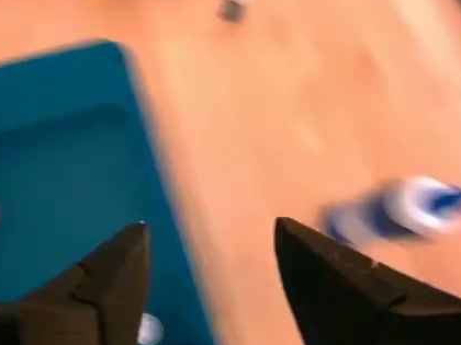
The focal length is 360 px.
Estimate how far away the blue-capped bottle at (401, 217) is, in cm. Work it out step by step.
Physical span ≈ 3.4 cm
Opposite edges: (398, 180), (404, 240)
Span in pixels = √((404 - 398)² + (240 - 180)²) = 60 px
Depth = focal length · physical span / span in pixels = 360 · 3.4 / 60 = 20.4 cm
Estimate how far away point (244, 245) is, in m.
0.27
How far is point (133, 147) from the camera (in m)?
0.28
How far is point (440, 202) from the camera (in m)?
0.18
